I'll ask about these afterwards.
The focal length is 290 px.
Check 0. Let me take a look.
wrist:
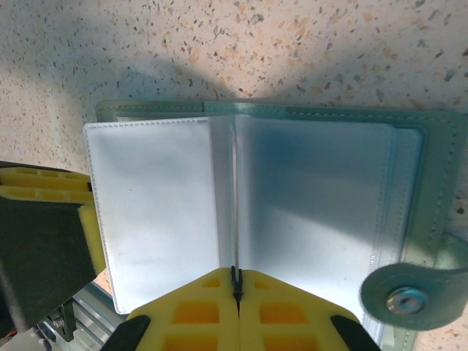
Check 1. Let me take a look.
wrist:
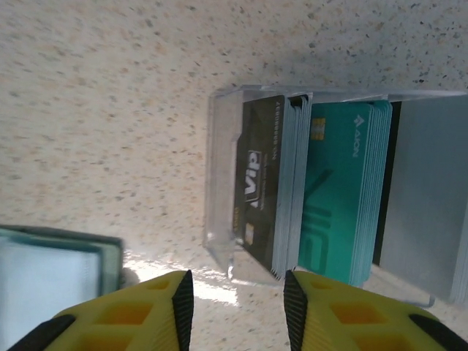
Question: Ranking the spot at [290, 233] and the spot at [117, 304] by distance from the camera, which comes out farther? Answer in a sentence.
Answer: Seen from the camera, of the spot at [290, 233] and the spot at [117, 304] the further one is the spot at [290, 233].

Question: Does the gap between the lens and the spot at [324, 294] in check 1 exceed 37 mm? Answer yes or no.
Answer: Yes

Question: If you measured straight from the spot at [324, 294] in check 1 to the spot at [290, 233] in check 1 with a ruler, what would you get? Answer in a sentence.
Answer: The distance separating the spot at [324, 294] in check 1 and the spot at [290, 233] in check 1 is roughly 65 mm.

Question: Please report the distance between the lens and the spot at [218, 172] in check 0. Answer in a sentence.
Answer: The depth of the spot at [218, 172] in check 0 is 118 mm.

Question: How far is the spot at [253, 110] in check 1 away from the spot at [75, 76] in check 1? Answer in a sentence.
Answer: As the crow flies, the spot at [253, 110] in check 1 to the spot at [75, 76] in check 1 is 118 mm.

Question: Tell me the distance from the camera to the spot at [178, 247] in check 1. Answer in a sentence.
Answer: The distance between the lens and the spot at [178, 247] in check 1 is 198 mm.

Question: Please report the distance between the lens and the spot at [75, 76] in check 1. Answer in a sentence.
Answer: Seen from the camera, the spot at [75, 76] in check 1 lies at a depth of 180 mm.

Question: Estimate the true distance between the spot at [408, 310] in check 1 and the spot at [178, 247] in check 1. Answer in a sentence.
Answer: The real-world distance between the spot at [408, 310] in check 1 and the spot at [178, 247] in check 1 is approximately 156 mm.

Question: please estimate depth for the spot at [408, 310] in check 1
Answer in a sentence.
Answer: The z-distance from the camera to the spot at [408, 310] in check 1 is 64 mm.

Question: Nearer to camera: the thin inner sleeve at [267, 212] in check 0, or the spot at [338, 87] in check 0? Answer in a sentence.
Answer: Between the thin inner sleeve at [267, 212] in check 0 and the spot at [338, 87] in check 0, the one closer to the camera is the spot at [338, 87] in check 0.

